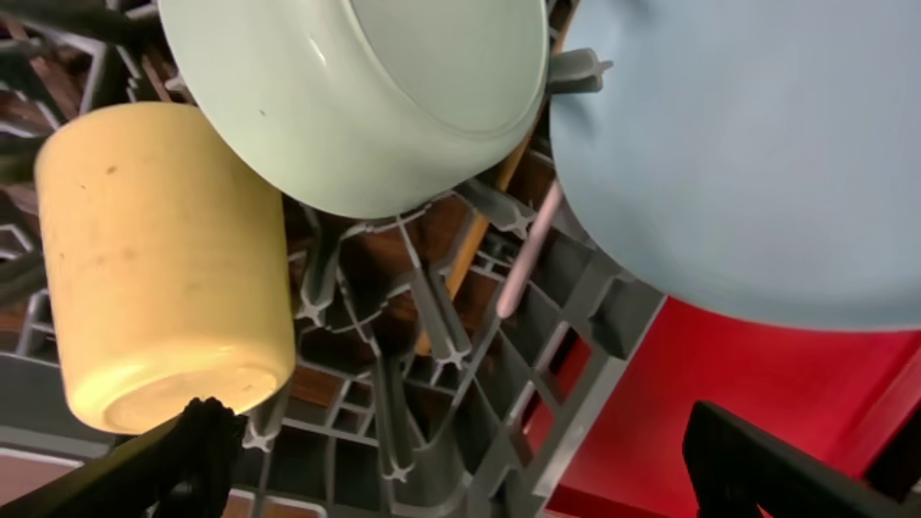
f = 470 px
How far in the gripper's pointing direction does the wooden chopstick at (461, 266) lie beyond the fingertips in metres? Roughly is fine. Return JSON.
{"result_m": 0.13}
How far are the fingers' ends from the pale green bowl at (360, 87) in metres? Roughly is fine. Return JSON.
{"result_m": 0.08}
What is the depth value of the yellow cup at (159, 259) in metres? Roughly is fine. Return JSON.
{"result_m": 0.12}
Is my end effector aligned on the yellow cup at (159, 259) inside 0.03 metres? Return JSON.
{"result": false}
